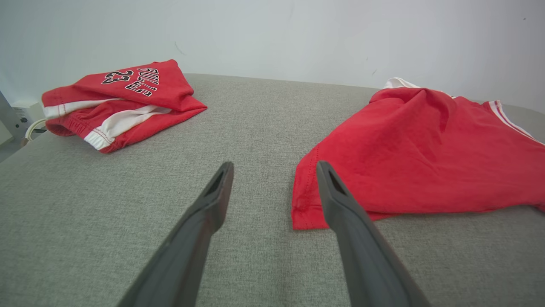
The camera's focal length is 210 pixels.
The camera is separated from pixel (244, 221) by 172 mm.
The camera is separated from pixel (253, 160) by 216 mm.
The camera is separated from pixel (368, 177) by 188 mm.
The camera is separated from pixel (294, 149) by 230 mm.
